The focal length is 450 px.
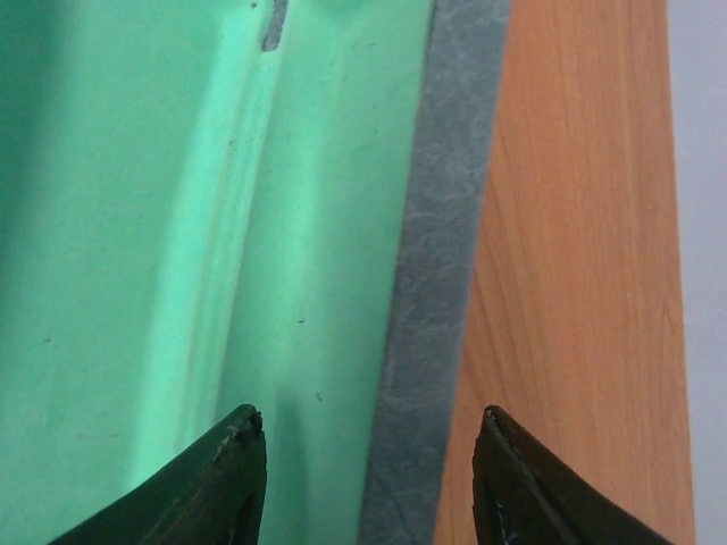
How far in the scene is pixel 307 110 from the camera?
4.75 inches

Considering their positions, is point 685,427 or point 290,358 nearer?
point 290,358

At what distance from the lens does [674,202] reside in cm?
27.4

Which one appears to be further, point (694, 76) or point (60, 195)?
point (694, 76)

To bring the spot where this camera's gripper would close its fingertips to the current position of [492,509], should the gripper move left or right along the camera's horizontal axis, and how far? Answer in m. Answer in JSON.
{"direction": "right", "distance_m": 0.023}

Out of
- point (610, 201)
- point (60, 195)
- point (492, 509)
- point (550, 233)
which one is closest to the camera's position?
point (492, 509)

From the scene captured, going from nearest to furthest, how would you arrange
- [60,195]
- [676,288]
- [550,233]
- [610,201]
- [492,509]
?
[492,509] → [60,195] → [550,233] → [610,201] → [676,288]

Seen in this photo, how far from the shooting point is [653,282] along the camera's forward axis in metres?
0.263

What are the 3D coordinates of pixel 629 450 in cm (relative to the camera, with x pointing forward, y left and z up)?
(25.5, -15.5, -10.4)

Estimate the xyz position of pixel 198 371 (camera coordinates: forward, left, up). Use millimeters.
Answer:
(122, 46, -28)

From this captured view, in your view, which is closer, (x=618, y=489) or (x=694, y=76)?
(x=618, y=489)

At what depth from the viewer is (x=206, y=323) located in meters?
0.123

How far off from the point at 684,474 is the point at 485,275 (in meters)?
0.237

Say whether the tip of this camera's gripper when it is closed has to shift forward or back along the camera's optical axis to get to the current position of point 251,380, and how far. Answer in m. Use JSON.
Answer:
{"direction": "forward", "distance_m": 0.022}

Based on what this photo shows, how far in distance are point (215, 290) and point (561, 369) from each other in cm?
17.3

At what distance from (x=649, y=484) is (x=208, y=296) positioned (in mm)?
289

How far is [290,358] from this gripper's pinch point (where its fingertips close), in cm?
2.8

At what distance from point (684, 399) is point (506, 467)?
0.948 ft

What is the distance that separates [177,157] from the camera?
0.122 metres

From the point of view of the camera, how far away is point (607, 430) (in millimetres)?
241

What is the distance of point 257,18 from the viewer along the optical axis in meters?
0.131

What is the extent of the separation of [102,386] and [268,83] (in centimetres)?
9.4

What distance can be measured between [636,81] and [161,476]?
29.1cm

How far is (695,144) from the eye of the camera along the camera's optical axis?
29.3 centimetres

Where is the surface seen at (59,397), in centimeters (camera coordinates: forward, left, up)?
(10.9, 7.5, -3.2)

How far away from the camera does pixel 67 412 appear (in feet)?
0.359

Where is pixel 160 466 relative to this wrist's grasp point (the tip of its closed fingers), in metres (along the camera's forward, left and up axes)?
(0.025, 0.057, -0.021)
